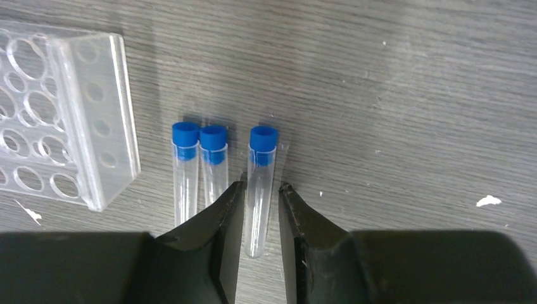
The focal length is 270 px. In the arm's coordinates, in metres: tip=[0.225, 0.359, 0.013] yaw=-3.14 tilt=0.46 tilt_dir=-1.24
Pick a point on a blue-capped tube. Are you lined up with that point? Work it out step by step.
Blue-capped tube: pixel (263, 134)
Going straight down, the gripper lands at: (259, 188)
Error right in the image ≈ 0.003 m
Error up in the image ≈ 0.034 m
Image right, in the arm's axes = (cos(yaw), sin(yaw)) = (cos(-3.14), sin(-3.14)) = (-1.000, -0.002)
Image up, in the arm's axes = (-sin(yaw), cos(yaw)) = (0.002, -1.000)
Move = error right * image right + error up * image up = 0.003 * (-1.000, -0.002) + 0.034 * (0.002, -1.000) = (-0.003, -0.034) m
New position = tip + move = (0.225, 0.359) + (-0.003, -0.034) = (0.222, 0.325) m
Distance to move = sqrt((-0.003)^2 + (-0.034)^2) = 0.034 m
Lined up (within 0.02 m)? 0.034 >= 0.02, so no
